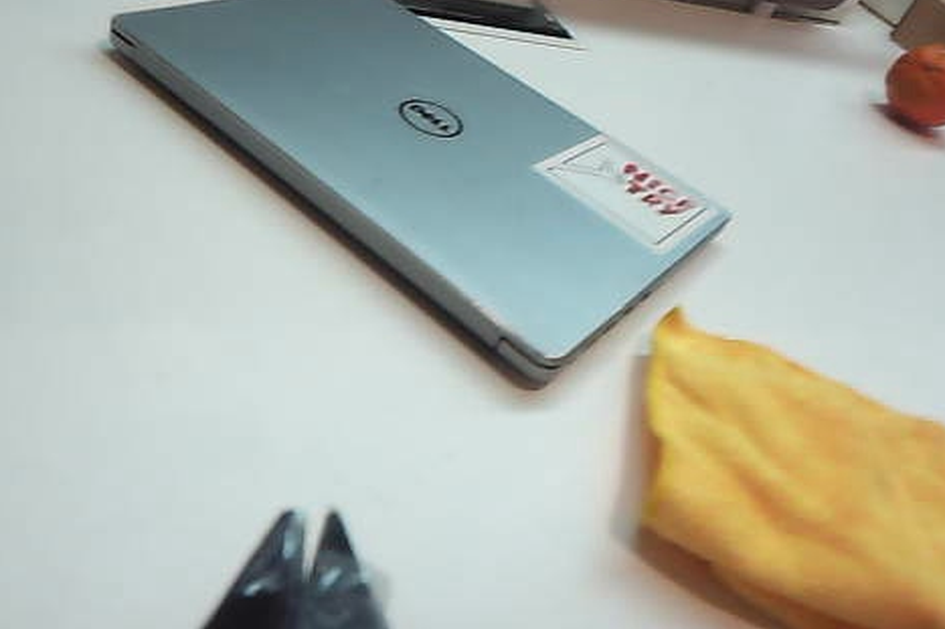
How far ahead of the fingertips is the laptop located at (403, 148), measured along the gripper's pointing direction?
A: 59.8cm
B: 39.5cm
B
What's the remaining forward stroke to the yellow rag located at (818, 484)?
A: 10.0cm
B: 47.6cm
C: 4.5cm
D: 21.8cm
D
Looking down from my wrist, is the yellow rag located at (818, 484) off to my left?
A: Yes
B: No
B
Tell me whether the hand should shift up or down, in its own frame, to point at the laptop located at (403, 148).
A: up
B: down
B
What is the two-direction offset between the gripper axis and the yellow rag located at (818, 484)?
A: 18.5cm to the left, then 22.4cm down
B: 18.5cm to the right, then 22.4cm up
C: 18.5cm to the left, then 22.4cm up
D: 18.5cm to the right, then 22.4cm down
D
